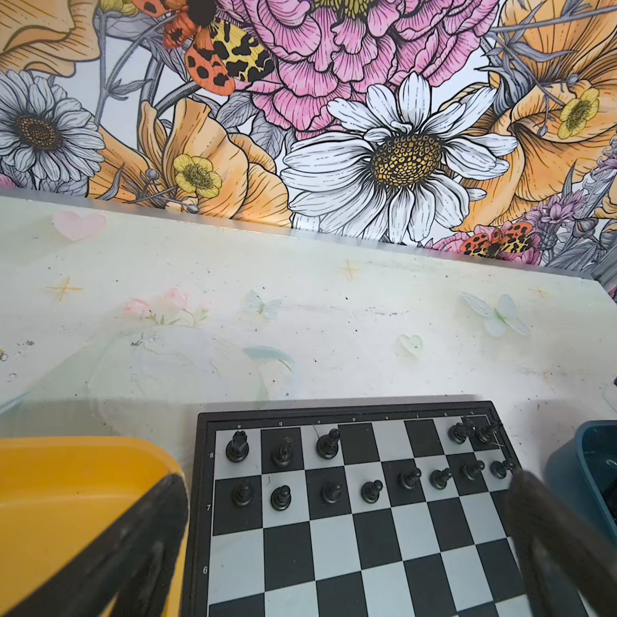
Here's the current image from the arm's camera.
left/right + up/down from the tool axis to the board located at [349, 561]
Correction is 0.002 meters right and 0.198 meters down.
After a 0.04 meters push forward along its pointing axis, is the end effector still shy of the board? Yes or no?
Yes.
